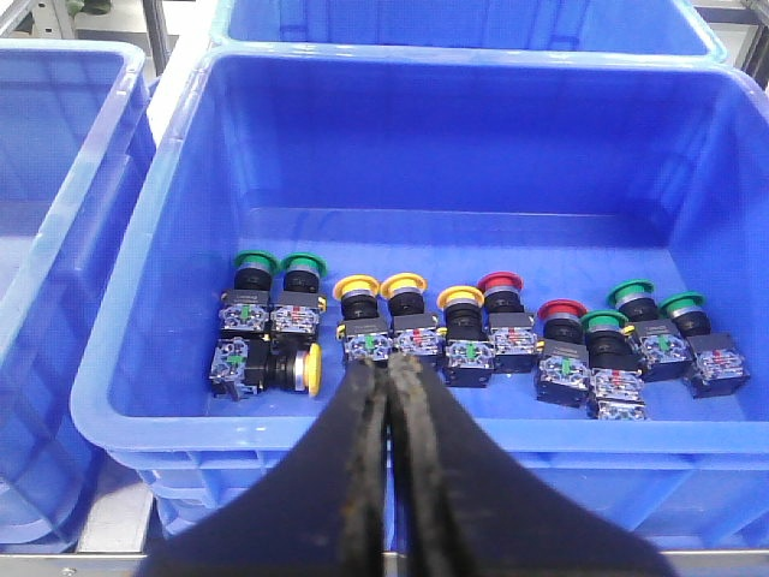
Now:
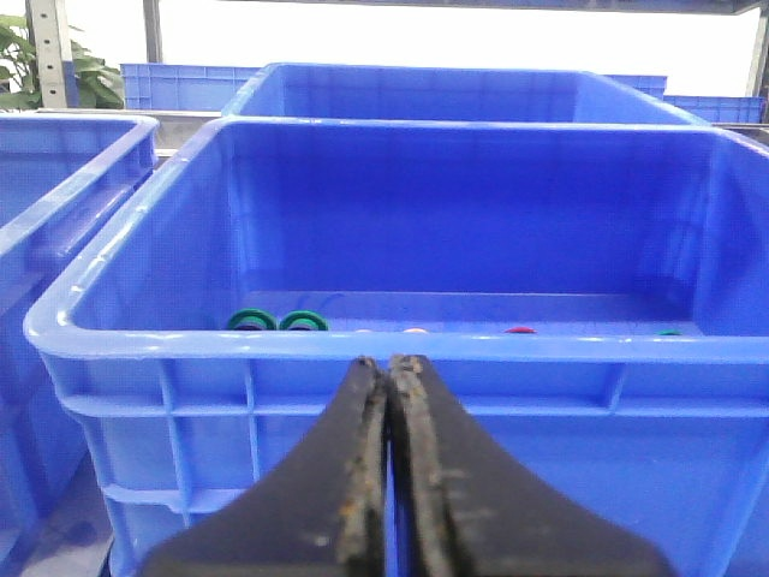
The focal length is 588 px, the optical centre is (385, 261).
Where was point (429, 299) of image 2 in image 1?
[423, 219]
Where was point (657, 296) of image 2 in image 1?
[641, 217]
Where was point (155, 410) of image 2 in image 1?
[186, 465]
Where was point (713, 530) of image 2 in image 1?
[624, 511]
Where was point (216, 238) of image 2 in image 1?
[217, 187]
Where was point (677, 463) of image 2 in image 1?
[600, 484]
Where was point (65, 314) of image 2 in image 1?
[103, 394]
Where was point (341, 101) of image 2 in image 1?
out of view
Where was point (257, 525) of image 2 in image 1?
on the gripper
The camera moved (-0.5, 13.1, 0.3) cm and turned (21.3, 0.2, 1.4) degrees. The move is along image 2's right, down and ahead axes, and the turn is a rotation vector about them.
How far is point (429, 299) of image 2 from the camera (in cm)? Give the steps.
In image 1: (423, 219)
Lens distortion: small
With the camera's turn undone = (423, 219) rotated by (-21.3, -0.2, -1.4) degrees = (424, 442)
Shift in y = 442 - 299 = 143 px
Pixels from centre = 442 - 261 = 181 px
Depth = (focal length * move down - pixels from centre * move ahead) / shift = (588 * 13.1 - 181 * 0.3) / 143 = (7702.8 - 54.3) / 143 = 7648.5 / 143 = 53.5 cm
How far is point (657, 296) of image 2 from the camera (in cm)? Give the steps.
In image 1: (641, 217)
Lens distortion: small
With the camera's turn undone = (641, 217) rotated by (-21.3, -0.2, -1.4) degrees = (650, 434)
Shift in y = 434 - 296 = 138 px
Pixels from centre = 434 - 261 = 173 px
Depth = (focal length * move down - pixels from centre * move ahead) / shift = (588 * 13.1 - 173 * 0.3) / 138 = (7702.8 - 51.9) / 138 = 7650.9 / 138 = 55.4 cm
